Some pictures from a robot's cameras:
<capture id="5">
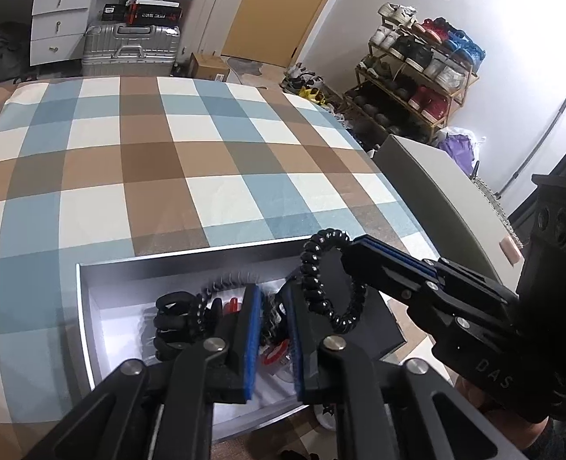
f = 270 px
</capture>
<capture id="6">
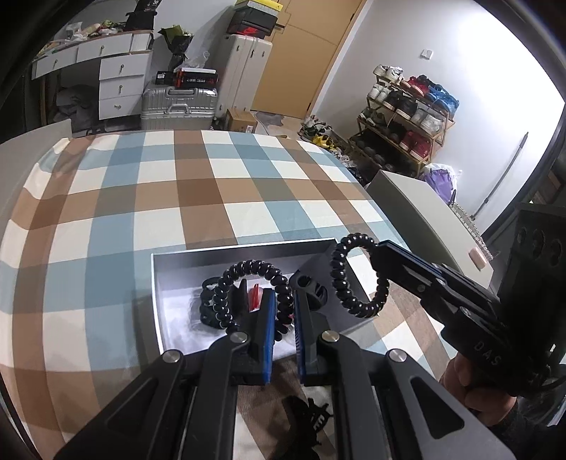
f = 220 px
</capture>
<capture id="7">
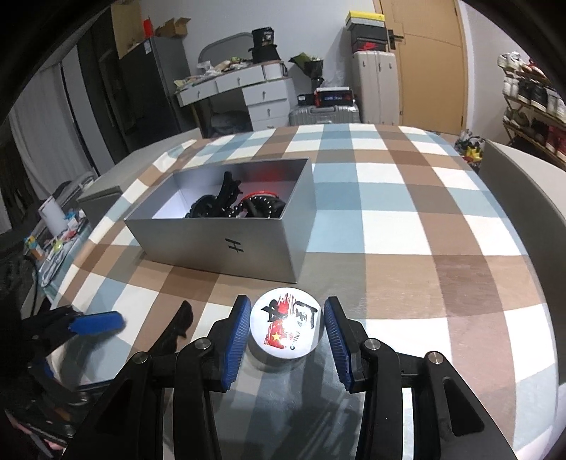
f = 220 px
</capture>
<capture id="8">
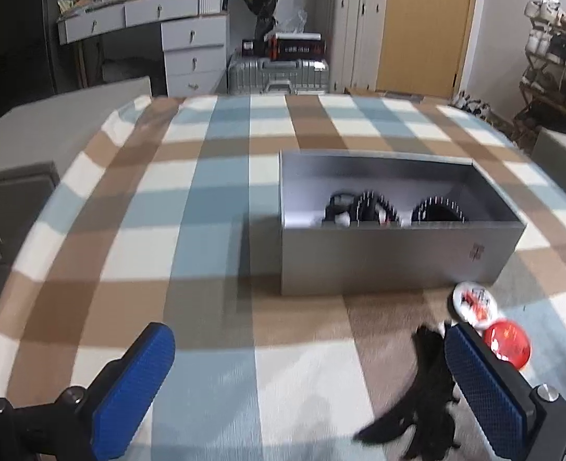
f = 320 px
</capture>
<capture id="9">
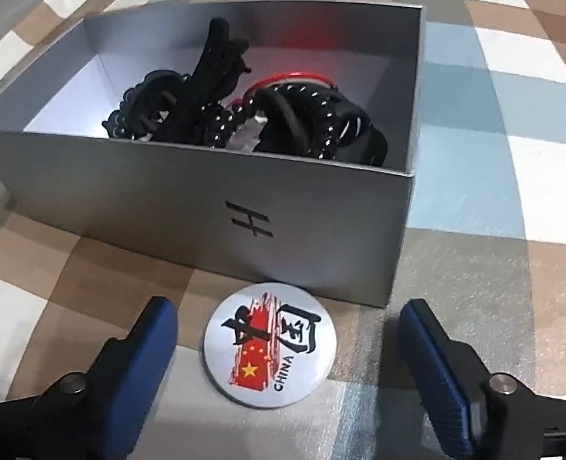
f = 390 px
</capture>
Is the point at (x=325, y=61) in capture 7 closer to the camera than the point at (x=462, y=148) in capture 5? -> no
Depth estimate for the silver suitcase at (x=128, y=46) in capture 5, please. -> 858 millimetres
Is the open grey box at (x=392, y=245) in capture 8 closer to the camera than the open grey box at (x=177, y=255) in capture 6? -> no
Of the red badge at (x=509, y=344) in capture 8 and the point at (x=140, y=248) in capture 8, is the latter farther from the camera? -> yes
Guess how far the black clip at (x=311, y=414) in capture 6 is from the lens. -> 146 millimetres
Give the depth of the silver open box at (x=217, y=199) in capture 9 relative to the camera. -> 105 millimetres
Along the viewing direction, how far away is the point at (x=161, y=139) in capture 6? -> 356 millimetres
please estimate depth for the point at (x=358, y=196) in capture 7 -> 242 millimetres
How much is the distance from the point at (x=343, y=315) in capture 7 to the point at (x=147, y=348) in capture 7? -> 164 millimetres
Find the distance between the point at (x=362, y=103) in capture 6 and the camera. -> 1662 millimetres
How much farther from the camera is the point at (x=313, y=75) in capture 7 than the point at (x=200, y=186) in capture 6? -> 1089 millimetres
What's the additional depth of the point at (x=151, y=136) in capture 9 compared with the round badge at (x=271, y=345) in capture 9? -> 39 millimetres
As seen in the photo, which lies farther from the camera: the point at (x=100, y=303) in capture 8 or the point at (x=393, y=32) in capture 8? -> the point at (x=393, y=32) in capture 8
